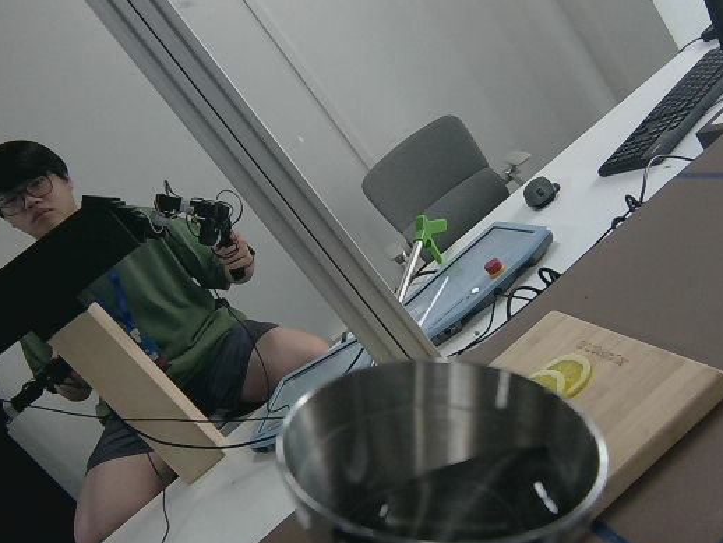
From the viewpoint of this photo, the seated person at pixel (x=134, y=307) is 165 centimetres away.
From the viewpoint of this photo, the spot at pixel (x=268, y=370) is 151 centimetres away.
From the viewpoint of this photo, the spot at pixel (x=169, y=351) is 166 centimetres away.
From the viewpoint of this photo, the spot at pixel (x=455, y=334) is 105 centimetres away.
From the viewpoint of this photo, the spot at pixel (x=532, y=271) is 106 centimetres away.
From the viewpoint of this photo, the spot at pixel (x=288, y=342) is 152 centimetres away.
